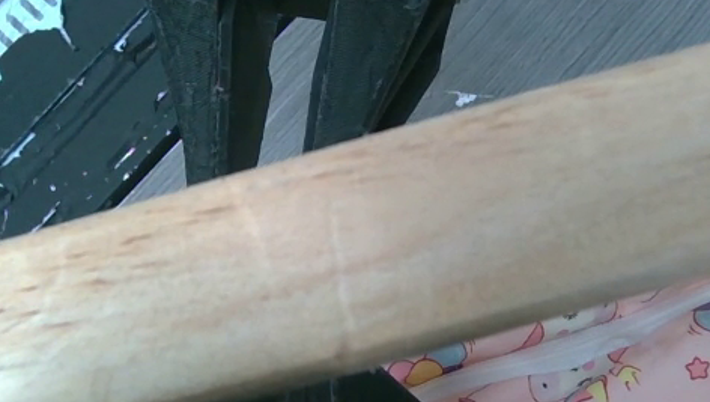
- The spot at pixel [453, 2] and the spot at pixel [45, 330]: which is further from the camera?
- the spot at pixel [453, 2]
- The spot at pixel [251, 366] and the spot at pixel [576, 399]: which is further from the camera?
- the spot at pixel [576, 399]
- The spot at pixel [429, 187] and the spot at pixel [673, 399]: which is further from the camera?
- the spot at pixel [673, 399]
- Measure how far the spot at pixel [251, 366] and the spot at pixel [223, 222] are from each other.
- about 1.5 cm
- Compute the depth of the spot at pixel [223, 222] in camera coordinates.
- about 6.7 cm
